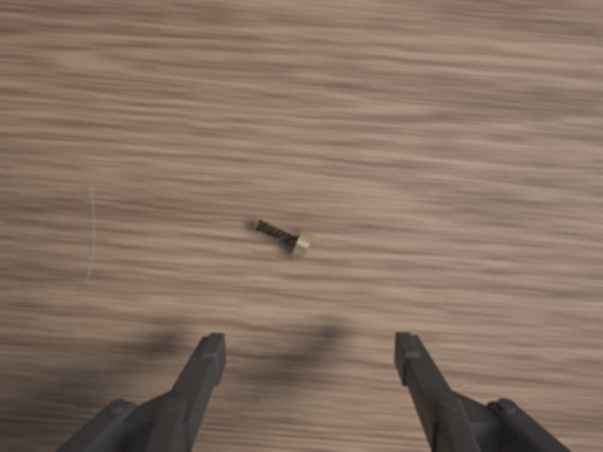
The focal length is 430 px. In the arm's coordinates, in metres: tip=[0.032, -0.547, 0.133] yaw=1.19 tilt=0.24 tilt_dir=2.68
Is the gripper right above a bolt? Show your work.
Bolt: at (286, 237)
Spot straight below the gripper: (308, 325)
Error right in the picture ≈ -0.009 m
Error up in the picture ≈ 0.039 m
Picture right, in the arm's axes = (cos(yaw), sin(yaw)) = (cos(1.19), sin(1.19)) = (0.372, 0.928)
Picture up, in the arm's axes = (-sin(yaw), cos(yaw)) = (-0.928, 0.372)
Move = error right · picture right + error up · picture up = -0.009 · (0.372, 0.928) + 0.039 · (-0.928, 0.372) = (-0.040, 0.006) m
New position = tip + move = (0.032, -0.547) + (-0.040, 0.006) = (-0.008, -0.541) m
Distance to move = √((-0.040)² + 0.006²) = 0.040 m
Lined up (within 0.02 m)? 0.040 ≥ 0.02, so no
